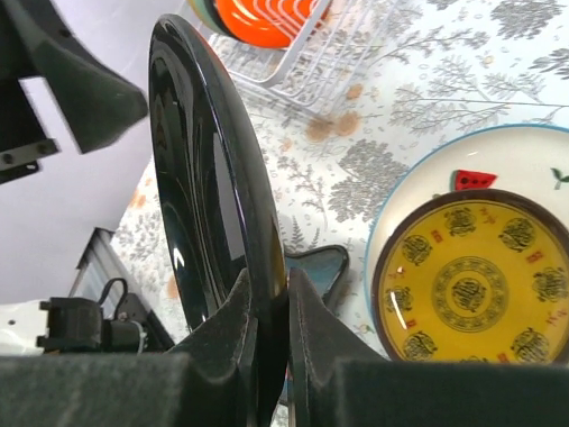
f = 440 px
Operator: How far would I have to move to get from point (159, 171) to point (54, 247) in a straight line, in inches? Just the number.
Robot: 28.6
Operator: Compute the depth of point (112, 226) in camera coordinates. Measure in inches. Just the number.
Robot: 34.7
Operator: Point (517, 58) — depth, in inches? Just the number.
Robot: 14.6
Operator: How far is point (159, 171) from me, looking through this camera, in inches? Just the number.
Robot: 8.7
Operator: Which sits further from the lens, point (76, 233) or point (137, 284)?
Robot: point (76, 233)
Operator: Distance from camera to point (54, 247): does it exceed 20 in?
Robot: Yes.
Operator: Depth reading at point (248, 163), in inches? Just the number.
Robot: 3.9
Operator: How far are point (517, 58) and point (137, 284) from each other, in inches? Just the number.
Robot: 23.5
